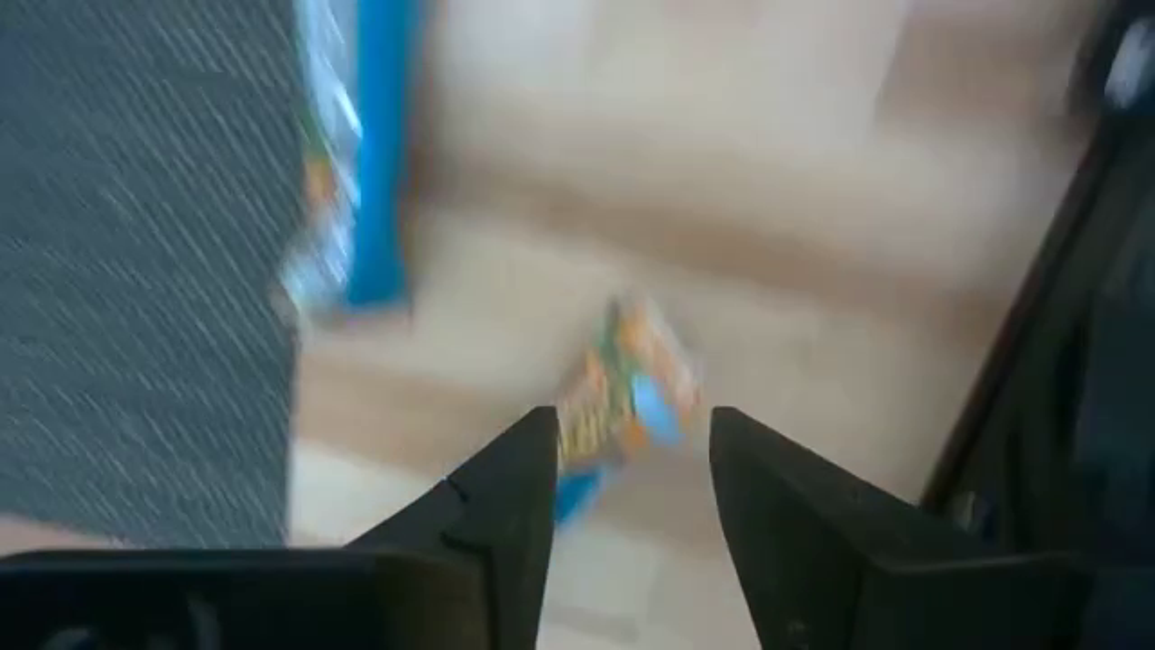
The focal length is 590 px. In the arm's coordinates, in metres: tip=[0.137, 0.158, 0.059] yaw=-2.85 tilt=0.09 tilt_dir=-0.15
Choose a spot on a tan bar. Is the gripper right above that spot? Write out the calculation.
Tan bar: pixel (614, 407)
Spot straight below the gripper: (634, 311)
Error right in the image ≈ -0.005 m
Error up in the image ≈ -0.028 m
Image right, in the arm's axes = (cos(yaw), sin(yaw)) = (cos(-2.85), sin(-2.85)) = (-0.958, -0.287)
Image up, in the arm's axes = (-sin(yaw), cos(yaw)) = (0.287, -0.958)
Move = error right · image right + error up · image up = -0.005 · (-0.958, -0.287) + (-0.028) · (0.287, -0.958) = (-0.003, 0.028) m
Goal = tip + move = (0.137, 0.158) + (-0.003, 0.028) = (0.134, 0.186) m
Distance to move = √((-0.003)² + 0.028²) = 0.028 m
Lined up (within 0.02 m)? 0.028 ≥ 0.02, so no
